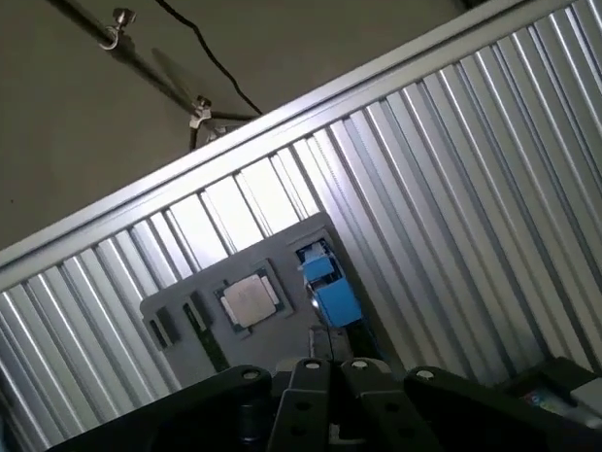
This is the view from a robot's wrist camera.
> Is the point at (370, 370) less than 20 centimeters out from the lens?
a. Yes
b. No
a.
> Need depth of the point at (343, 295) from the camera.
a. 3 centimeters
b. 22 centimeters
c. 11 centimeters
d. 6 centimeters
b.
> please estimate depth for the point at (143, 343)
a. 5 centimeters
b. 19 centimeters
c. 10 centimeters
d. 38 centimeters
d.
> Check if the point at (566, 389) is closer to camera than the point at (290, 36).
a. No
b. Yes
b.
